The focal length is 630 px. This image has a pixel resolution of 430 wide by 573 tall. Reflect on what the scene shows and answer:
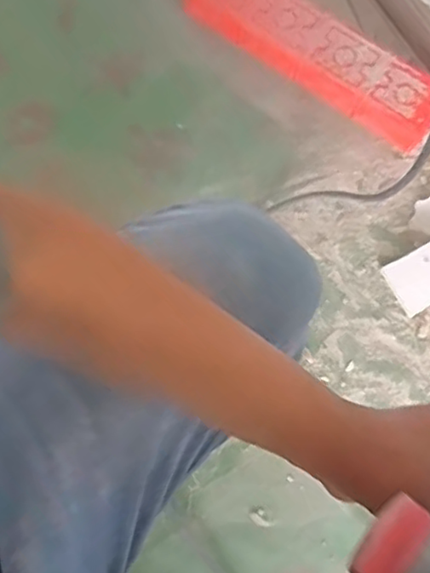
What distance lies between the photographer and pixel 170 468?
412mm

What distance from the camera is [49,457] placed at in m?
0.388

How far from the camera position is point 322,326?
2.487ft

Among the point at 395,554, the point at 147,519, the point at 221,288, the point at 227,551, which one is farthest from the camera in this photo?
the point at 227,551

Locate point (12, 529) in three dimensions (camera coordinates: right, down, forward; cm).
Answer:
(-12.2, 14.6, 38.0)

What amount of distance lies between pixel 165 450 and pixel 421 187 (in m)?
0.514

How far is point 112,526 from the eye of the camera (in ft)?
1.379

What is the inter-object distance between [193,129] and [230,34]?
12.3 cm

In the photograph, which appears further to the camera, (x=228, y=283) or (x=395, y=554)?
(x=228, y=283)

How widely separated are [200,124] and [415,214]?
0.933 feet

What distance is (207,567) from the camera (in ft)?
2.405

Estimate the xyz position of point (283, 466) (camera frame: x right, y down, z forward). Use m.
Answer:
(0.079, 0.208, 0.741)

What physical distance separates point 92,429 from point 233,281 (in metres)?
0.126

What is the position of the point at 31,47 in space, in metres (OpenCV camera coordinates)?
(-0.240, -0.314, 0.806)

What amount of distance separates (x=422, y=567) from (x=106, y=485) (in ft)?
0.719

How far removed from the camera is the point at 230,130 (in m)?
0.777

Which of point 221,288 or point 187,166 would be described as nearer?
point 221,288

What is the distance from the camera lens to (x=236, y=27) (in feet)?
2.484

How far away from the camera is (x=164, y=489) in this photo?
41.8cm

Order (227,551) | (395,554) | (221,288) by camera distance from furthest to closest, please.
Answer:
(227,551), (221,288), (395,554)

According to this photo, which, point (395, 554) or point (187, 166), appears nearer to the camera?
point (395, 554)

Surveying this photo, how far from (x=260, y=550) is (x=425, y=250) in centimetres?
39.2

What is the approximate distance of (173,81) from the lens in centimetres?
77.2
